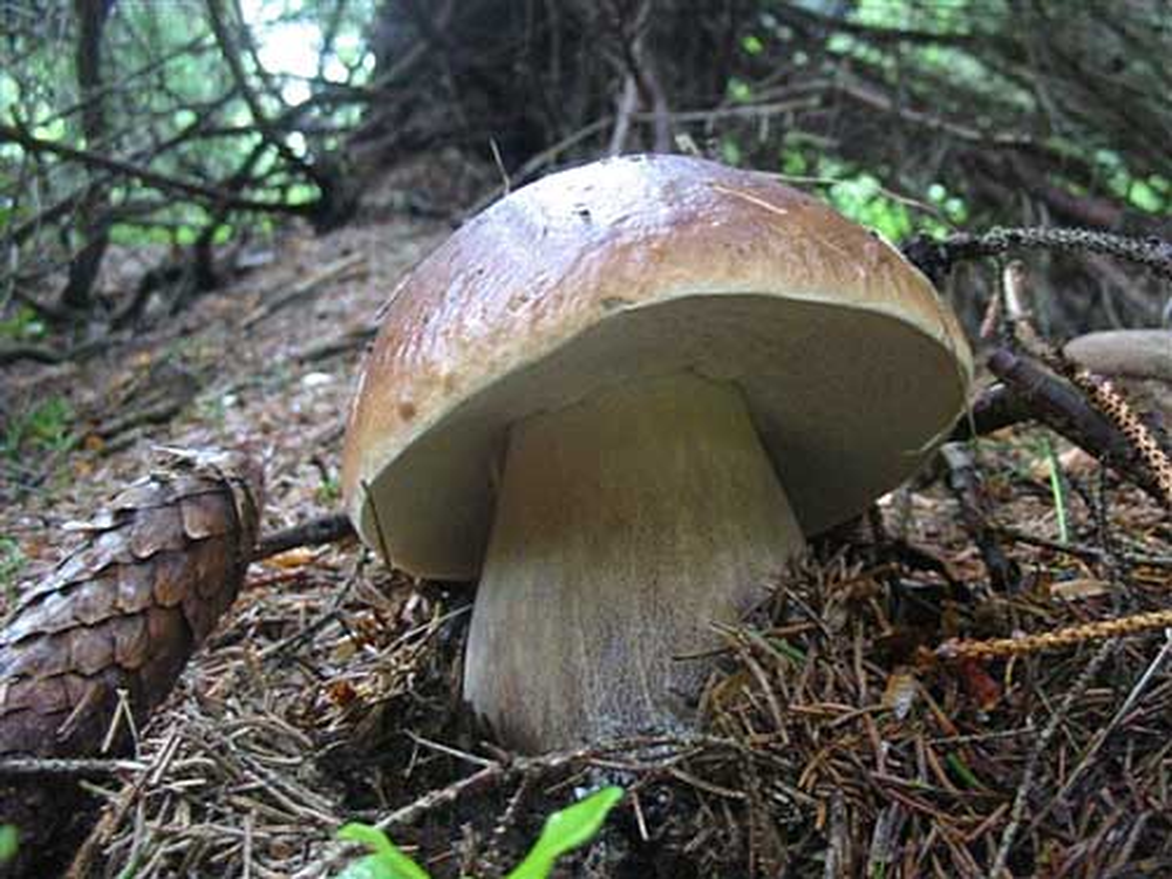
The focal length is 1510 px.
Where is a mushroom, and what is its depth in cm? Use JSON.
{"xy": [638, 427], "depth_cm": 29.5}
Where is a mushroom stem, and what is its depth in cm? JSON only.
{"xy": [619, 559], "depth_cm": 28.9}
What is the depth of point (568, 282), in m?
0.251
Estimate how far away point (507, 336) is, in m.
0.250
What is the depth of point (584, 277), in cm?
25.0
